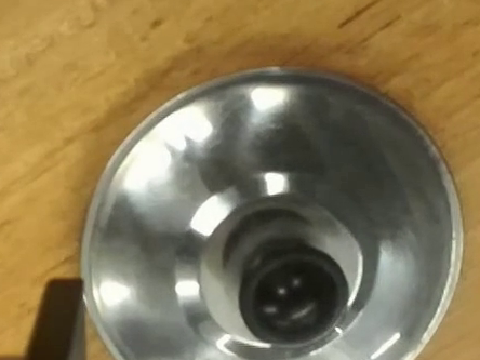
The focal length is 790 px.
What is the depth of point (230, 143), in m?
0.19
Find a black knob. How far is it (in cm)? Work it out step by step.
Position in the image: (294, 289)
Edges: (240, 292), (347, 292)
Size in the image = 347 − 240 = 107 px
Actual size ≈ 2.4 cm
Distance from the camera = focal length × actual size ÷ size in the image = 790 × 2.4 ÷ 107 = 17.7 cm
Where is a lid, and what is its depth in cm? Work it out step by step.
Position in the image: (270, 243)
Edges: (82, 247), (461, 247)
Size in the image = 461 − 82 = 379 px
Actual size ≈ 9.5 cm
Distance from the camera = focal length × actual size ÷ size in the image = 790 × 9.5 ÷ 379 = 19.8 cm
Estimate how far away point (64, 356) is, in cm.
12.5
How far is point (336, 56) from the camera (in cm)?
19.0
